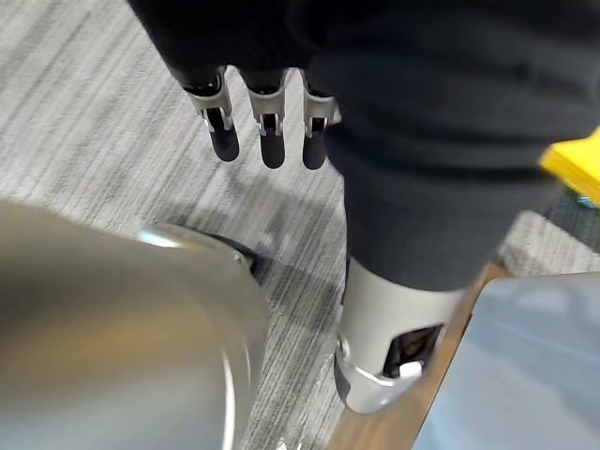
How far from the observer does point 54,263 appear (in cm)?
14.8

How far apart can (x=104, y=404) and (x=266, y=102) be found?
16.3cm

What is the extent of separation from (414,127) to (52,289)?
172 mm

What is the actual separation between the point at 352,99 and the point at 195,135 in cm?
46.5

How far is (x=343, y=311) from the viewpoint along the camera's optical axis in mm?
96

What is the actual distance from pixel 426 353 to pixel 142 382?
131 millimetres

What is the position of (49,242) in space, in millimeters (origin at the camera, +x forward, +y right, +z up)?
(159, -146, -5)

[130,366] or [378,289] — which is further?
[130,366]

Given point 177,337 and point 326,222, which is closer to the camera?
point 177,337

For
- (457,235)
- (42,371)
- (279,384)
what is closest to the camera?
(457,235)

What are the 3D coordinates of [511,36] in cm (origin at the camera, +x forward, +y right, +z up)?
(4.3, 3.1, 3.0)

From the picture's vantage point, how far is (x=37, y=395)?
0.115m

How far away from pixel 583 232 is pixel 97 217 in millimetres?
861

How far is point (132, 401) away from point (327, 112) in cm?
16.8

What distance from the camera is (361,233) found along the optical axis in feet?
0.263

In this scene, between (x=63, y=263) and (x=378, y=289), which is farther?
(x=63, y=263)

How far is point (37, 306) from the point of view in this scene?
0.129 m

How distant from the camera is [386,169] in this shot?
63 millimetres

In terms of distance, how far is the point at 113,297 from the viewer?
150 mm

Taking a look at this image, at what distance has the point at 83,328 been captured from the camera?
0.436 ft

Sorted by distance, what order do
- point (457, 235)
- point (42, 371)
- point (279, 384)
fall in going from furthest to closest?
point (279, 384), point (42, 371), point (457, 235)

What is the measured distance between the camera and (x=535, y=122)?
51 millimetres

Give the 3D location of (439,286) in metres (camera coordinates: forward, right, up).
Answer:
(0.077, 0.036, -0.014)
